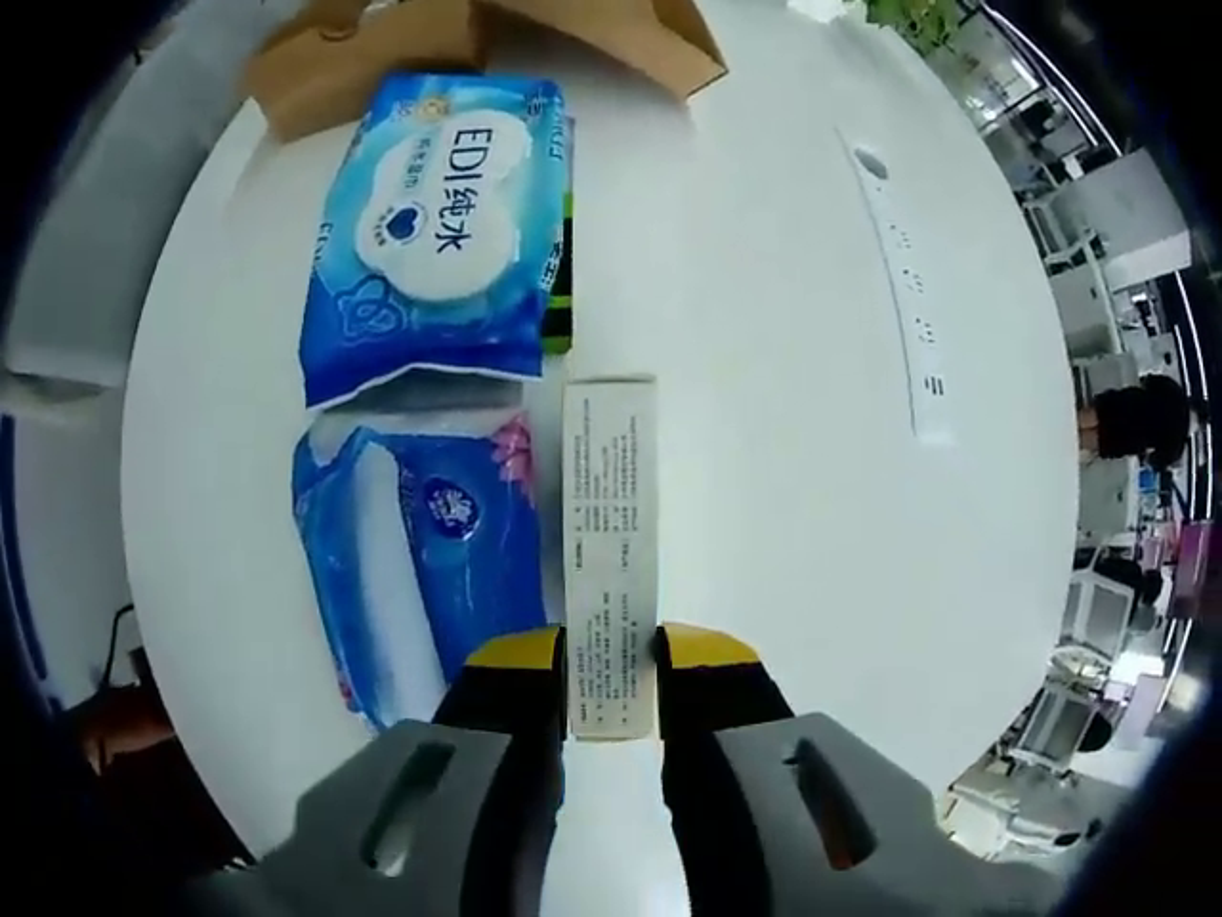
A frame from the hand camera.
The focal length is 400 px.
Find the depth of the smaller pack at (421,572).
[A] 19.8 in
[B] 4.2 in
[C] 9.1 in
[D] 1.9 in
B
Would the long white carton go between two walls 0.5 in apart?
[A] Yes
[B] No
B
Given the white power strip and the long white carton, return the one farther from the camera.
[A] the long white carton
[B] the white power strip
B
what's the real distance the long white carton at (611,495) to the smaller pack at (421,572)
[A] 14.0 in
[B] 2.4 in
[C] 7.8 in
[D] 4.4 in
B
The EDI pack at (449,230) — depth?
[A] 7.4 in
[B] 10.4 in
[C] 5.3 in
C
